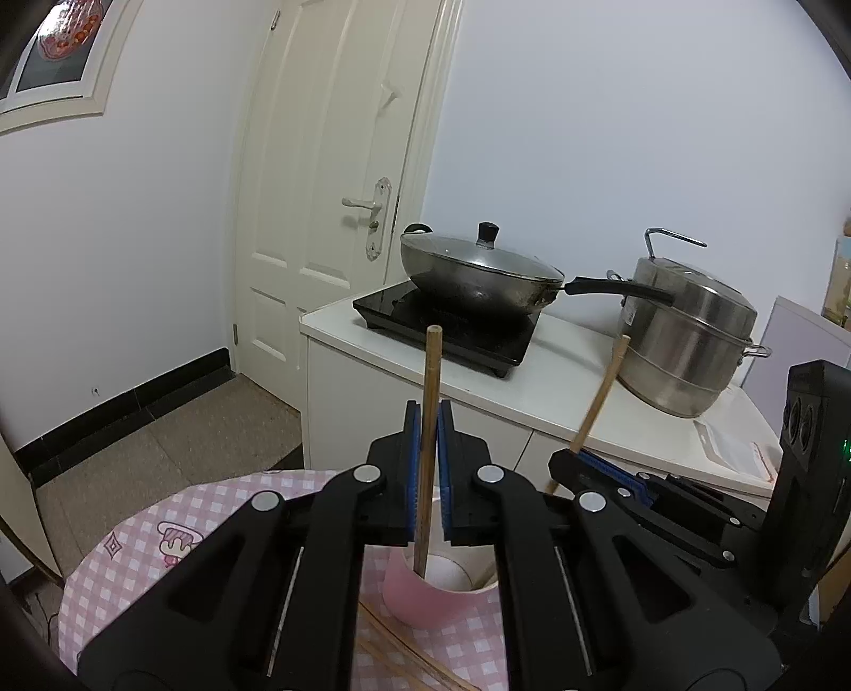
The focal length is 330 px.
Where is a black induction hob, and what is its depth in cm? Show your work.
Pixel: (400, 310)
Endpoints: (352, 304), (527, 347)
Apparent span = √((527 − 352)² + (347 − 304)²) = 180 px
Real span ≈ 27.9 cm
Depth = focal length × real span ÷ apparent span = 330 × 27.9 ÷ 180 = 51.1 cm
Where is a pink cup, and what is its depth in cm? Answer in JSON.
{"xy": [432, 603], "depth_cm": 15.4}
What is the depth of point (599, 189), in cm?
68.3
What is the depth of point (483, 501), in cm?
7.2
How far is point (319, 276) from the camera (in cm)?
111.5
